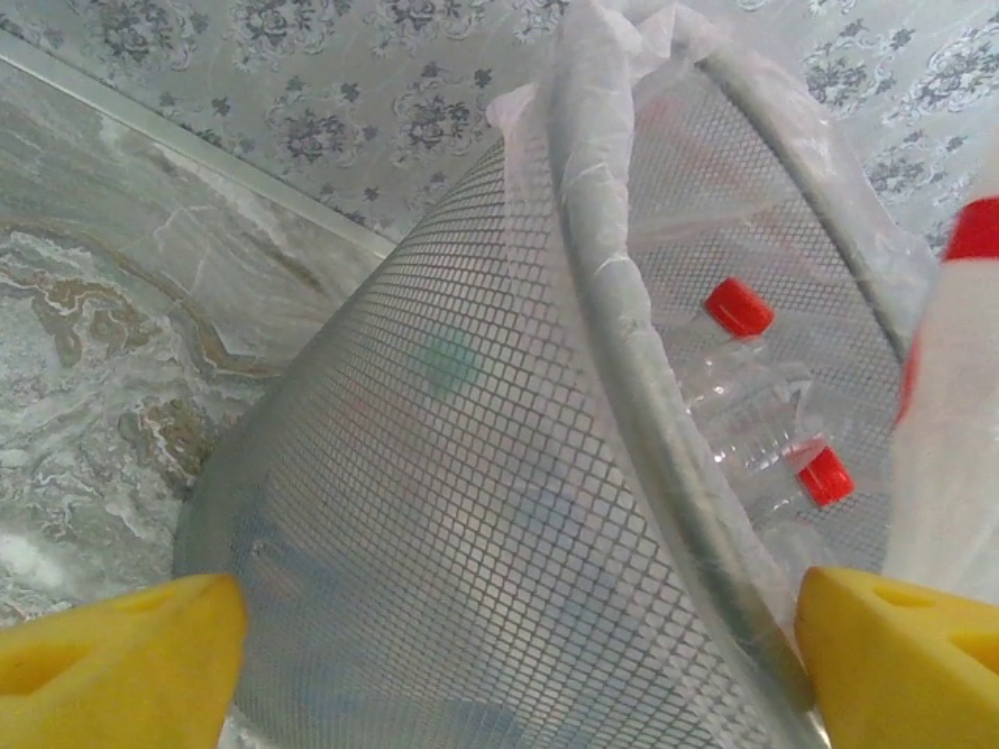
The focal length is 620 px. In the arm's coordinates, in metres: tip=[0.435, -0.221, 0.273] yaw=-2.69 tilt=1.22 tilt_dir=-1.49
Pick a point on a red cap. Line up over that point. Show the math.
Red cap: at (828, 482)
Spot straight below the gripper: (69, 724)
Offset right in the picture ≈ 0.202 m
Offset up in the picture ≈ 0.090 m
Picture right, in the arm's axes = (cos(yaw), sin(yaw)) = (cos(-2.69), sin(-2.69)) = (-0.900, -0.436)
Picture up, in the arm's axes = (-sin(yaw), cos(yaw)) = (0.436, -0.900)
Move = offset right × picture right + offset up × picture up = 0.202 × (-0.900, -0.436) + 0.090 × (0.436, -0.900) = (-0.143, -0.169) m
Goal = tip + move = (0.435, -0.221) + (-0.143, -0.169) = (0.292, -0.390) m
Distance to move = √((-0.143)² + (-0.169)²) = 0.221 m
Already lined up (within 0.02 m)? 0.221 ≥ 0.02, so no
